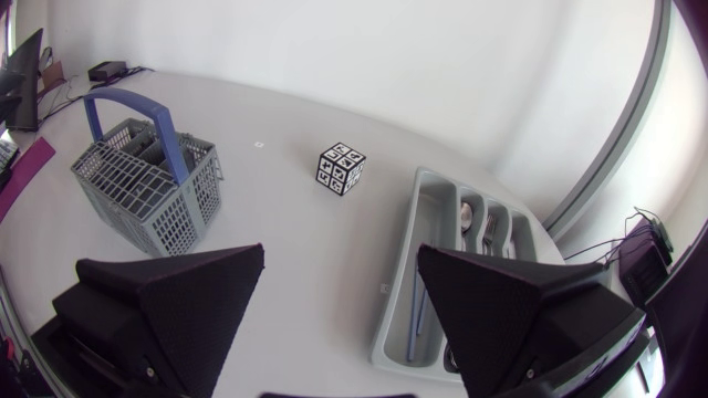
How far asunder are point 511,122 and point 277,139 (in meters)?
0.648

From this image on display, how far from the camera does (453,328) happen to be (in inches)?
2.75

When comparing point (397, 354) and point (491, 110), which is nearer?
point (397, 354)

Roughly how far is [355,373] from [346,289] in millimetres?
118

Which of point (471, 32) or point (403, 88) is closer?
point (471, 32)

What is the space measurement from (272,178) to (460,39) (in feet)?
1.837

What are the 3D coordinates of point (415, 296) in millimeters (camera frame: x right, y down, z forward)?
(103, 159, 328)

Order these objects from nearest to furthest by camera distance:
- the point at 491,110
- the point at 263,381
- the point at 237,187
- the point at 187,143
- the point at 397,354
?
the point at 263,381, the point at 397,354, the point at 187,143, the point at 237,187, the point at 491,110

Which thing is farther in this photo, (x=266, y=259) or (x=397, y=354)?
(x=266, y=259)

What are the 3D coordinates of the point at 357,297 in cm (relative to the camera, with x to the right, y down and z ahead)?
(1.9, 15.1, 31.8)

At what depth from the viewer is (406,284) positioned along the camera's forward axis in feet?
1.126

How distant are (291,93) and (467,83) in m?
0.514

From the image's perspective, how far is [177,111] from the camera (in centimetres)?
54.8

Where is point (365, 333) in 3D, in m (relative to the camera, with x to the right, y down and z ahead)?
(0.028, 0.188, 0.282)

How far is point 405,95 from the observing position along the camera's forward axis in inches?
25.64

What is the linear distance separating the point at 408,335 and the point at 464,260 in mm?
282

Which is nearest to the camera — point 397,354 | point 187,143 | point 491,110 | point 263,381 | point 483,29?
point 263,381

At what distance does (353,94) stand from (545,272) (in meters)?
0.703

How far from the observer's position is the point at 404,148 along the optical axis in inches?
24.52

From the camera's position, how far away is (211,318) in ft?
0.195

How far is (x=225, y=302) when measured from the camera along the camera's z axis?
0.068 metres

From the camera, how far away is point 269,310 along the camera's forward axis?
27.9cm

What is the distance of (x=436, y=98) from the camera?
633 millimetres
